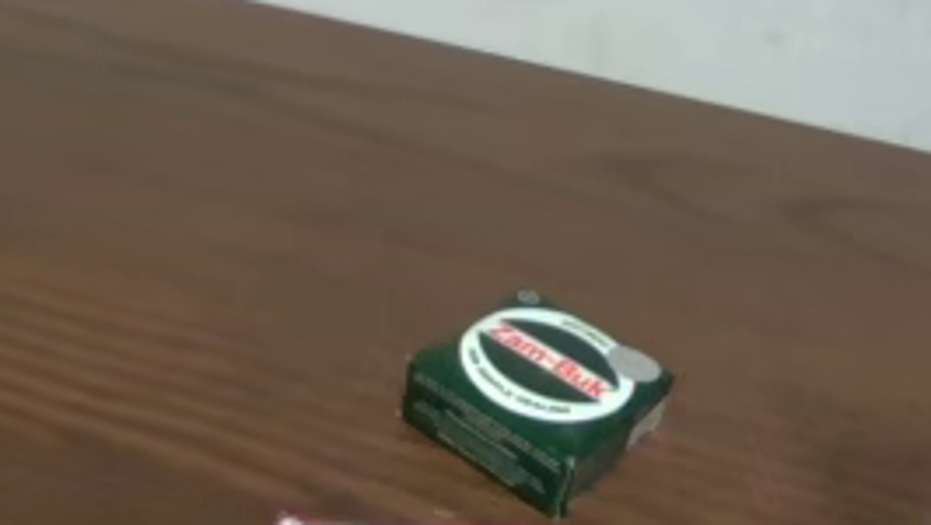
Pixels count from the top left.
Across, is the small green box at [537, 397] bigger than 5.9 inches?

No.

